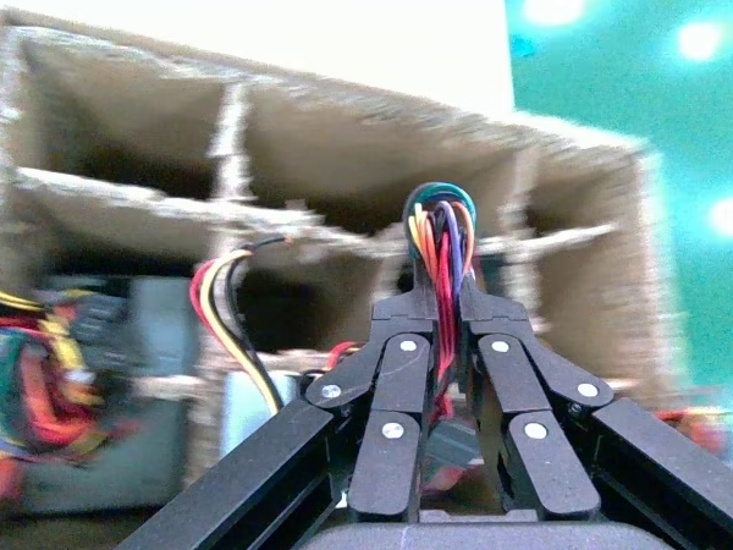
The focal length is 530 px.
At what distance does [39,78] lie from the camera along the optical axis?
0.299 m

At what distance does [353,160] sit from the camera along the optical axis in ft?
1.213

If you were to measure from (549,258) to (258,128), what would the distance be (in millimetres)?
241

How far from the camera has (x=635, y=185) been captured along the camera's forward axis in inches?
13.83

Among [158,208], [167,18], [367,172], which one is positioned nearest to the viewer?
[158,208]

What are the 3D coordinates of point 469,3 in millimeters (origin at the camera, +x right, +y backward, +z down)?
(131, -660, -343)

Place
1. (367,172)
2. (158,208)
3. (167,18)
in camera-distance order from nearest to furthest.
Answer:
(158,208) → (367,172) → (167,18)

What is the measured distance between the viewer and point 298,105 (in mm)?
315

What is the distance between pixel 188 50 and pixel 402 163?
15.1 centimetres

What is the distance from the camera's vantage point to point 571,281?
0.395m

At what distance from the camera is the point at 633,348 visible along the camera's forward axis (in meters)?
0.341

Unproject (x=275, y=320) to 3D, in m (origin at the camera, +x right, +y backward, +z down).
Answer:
(-0.075, -0.453, 0.038)

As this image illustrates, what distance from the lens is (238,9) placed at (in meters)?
0.555

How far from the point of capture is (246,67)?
0.956 ft

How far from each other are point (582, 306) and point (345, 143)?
0.208 meters

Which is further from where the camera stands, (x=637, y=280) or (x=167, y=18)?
(x=167, y=18)

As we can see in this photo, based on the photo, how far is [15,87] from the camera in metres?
0.278

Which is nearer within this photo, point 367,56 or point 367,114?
point 367,114

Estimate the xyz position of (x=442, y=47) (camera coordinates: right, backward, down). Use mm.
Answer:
(93, -633, -274)

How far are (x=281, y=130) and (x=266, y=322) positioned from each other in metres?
0.176

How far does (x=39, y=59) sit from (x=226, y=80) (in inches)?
3.65

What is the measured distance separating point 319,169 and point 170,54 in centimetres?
12.6

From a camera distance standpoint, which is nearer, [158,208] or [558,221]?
[158,208]
